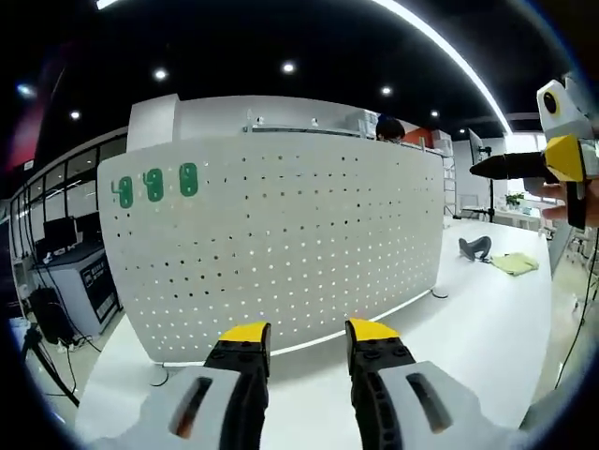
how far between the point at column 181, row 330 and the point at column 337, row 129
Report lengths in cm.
261.2 cm
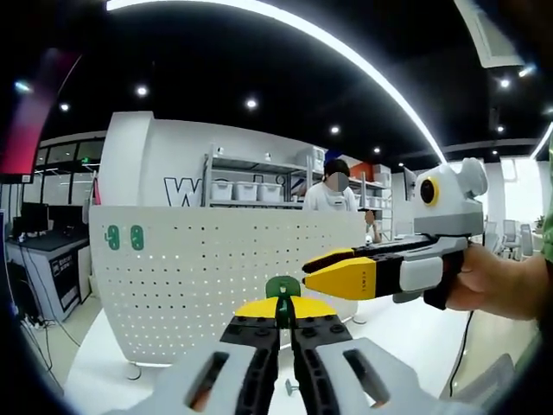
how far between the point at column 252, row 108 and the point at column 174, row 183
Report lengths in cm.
180.6 cm
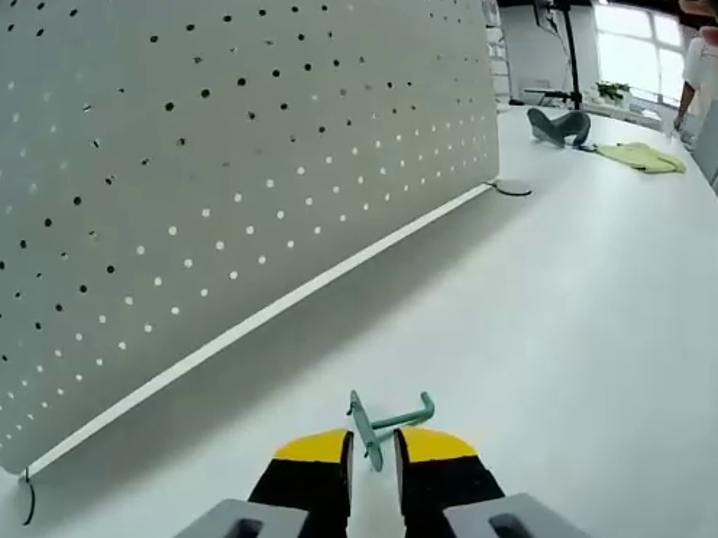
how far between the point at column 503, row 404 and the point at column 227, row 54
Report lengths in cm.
27.0 cm
